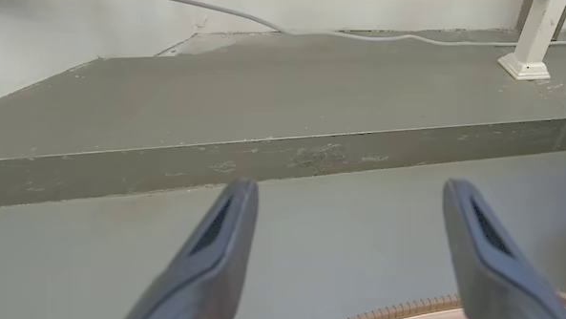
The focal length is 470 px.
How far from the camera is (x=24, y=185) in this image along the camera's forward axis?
2.058 ft

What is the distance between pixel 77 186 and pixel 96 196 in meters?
0.027

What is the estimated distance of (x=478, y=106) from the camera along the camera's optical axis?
73.7 cm

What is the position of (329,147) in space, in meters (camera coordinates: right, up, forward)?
(0.068, 0.018, 0.674)

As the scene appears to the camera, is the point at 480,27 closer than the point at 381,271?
No

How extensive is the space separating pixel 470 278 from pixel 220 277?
45 millimetres

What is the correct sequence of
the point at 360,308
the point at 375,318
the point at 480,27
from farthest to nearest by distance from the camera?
1. the point at 480,27
2. the point at 360,308
3. the point at 375,318

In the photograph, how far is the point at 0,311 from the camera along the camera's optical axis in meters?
0.527

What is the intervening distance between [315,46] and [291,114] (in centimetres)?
22.7

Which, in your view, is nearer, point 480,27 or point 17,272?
point 17,272

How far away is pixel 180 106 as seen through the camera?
704mm

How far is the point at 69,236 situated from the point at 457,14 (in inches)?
31.96

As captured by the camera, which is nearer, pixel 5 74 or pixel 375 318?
pixel 375 318

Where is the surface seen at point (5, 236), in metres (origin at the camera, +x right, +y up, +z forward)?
(-0.341, -0.095, 0.605)

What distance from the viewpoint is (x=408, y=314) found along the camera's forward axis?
1.221ft

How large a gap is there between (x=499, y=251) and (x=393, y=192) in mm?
613

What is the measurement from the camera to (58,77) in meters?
0.751

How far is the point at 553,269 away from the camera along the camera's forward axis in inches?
22.60

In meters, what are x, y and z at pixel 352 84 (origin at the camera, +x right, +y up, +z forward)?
(0.116, 0.125, 0.771)

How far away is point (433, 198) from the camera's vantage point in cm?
67.1

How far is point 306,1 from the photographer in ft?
2.876

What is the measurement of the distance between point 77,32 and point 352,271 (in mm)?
556

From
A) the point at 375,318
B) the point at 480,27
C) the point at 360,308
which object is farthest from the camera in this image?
the point at 480,27
